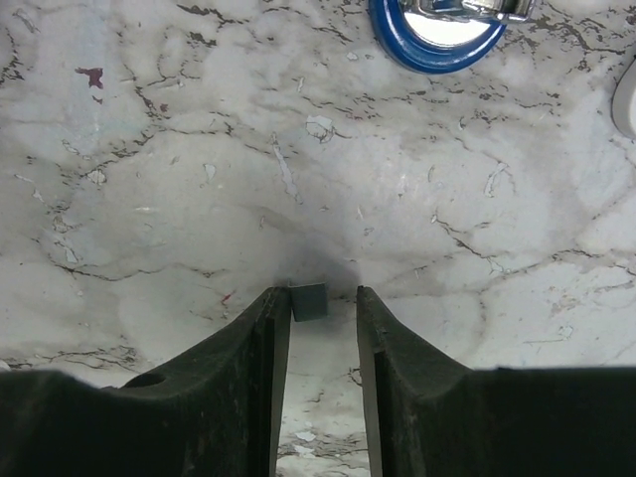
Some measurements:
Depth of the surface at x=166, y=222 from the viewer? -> approximately 0.137 m
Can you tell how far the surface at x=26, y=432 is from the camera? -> approximately 0.033 m
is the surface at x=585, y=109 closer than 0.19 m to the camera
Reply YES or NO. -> YES
